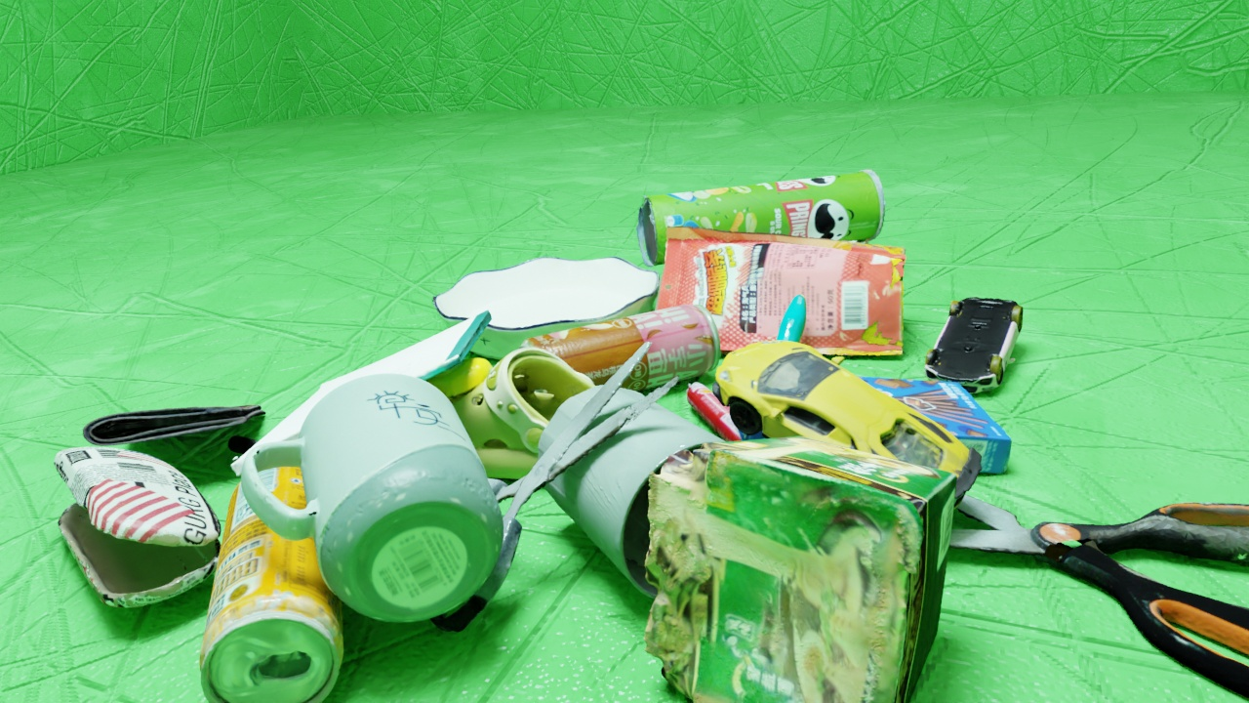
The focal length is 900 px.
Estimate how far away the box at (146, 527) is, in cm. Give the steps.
Edges: (58, 526), (219, 526)
True size parallel to the image plane ≈ 9.0 cm
Size in the image = 219 − 58 = 161 px
Depth = focal length × true size ÷ size in the image = 900 × 9.0 ÷ 161 = 50.3 cm
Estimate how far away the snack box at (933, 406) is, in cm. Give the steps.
Edges: (882, 377), (1003, 473)
True size parallel to the image plane ≈ 9.8 cm
Size in the image = √((1003 − 882)² + (473 − 377)²) = 154 px
Depth = focal length × true size ÷ size in the image = 900 × 9.8 ÷ 154 = 57.3 cm
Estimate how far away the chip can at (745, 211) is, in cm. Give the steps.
Edges: (636, 230), (884, 202)
True size parallel to the image plane ≈ 24.7 cm
Size in the image = √((884 − 636)² + (230 − 202)²) = 250 px
Depth = focal length × true size ÷ size in the image = 900 × 24.7 ÷ 250 = 88.9 cm
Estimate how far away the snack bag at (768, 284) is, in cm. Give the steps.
Edges: (660, 285), (902, 306)
True size parallel to the image plane ≈ 20.4 cm
Size in the image = √((902 − 660)² + (306 − 285)²) = 243 px
Depth = focal length × true size ÷ size in the image = 900 × 20.4 ÷ 243 = 75.6 cm
